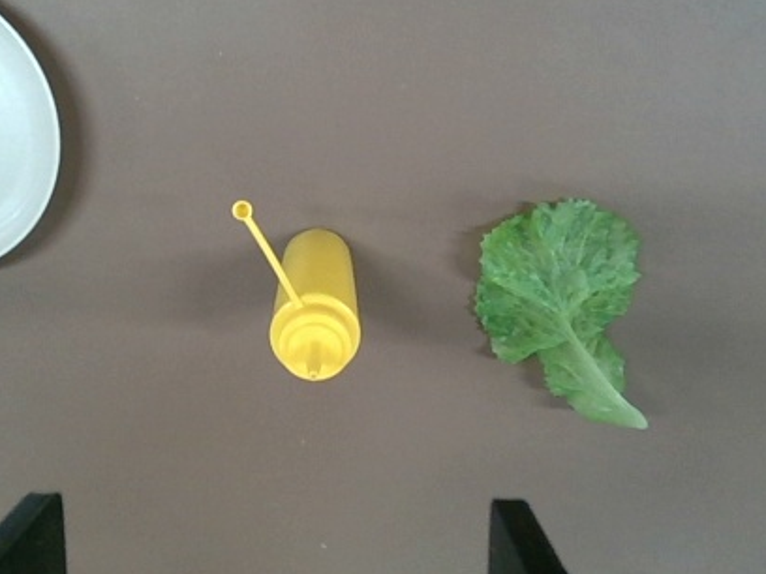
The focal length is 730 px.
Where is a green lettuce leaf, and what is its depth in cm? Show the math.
Pixel: (558, 265)
Edge pixels: (553, 205), (562, 396)
Apparent size = sqrt((562 - 553)^2 + (396 - 205)^2) = 191 px
Real size: about 13.7 cm
Distance from the camera = focal length * real size / apparent size = 730 * 13.7 / 191 = 52.4 cm
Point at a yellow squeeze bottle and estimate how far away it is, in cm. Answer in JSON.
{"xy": [316, 321], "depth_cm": 37.1}
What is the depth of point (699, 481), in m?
0.558
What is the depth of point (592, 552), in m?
0.580
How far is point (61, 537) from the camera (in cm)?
15.2
